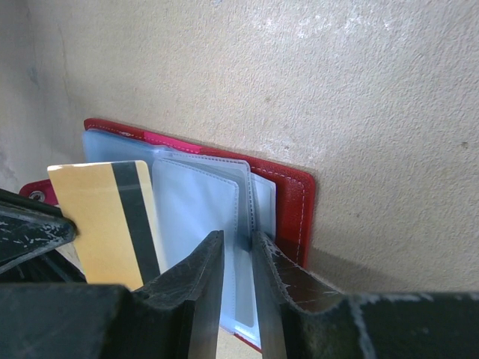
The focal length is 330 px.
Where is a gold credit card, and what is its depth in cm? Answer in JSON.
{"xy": [102, 190], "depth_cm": 17.5}
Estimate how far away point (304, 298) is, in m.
0.073
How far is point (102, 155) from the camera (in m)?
0.201
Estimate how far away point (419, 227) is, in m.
0.109
